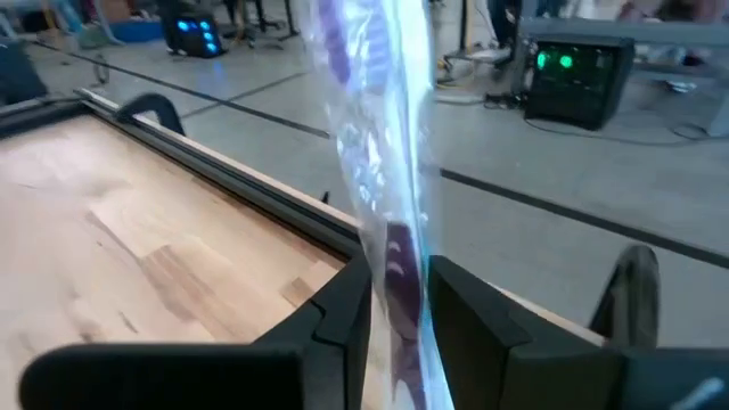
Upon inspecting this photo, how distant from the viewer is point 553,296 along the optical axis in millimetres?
1273

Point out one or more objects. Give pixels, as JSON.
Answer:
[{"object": "wrapped toothbrush", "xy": [370, 148]}]

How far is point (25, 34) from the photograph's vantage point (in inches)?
189.27

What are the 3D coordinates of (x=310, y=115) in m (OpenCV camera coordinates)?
(-0.403, -0.668, 2.738)

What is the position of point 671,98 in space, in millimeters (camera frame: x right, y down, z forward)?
(2162, -757, 2587)

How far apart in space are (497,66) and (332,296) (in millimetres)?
3499

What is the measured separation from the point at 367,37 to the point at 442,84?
3.131 metres

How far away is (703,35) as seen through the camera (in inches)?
78.78

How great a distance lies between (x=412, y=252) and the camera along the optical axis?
0.101 meters

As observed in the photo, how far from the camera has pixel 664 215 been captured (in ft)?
5.160

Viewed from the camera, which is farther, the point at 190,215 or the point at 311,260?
the point at 190,215

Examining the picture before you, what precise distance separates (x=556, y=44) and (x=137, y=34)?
17.396 feet

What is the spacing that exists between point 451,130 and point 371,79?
2428mm

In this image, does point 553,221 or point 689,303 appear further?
point 553,221

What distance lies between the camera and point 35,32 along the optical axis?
4.871m

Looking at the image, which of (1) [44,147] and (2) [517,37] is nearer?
(1) [44,147]

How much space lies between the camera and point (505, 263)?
4.663 feet

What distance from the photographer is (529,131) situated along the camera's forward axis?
2.321 m
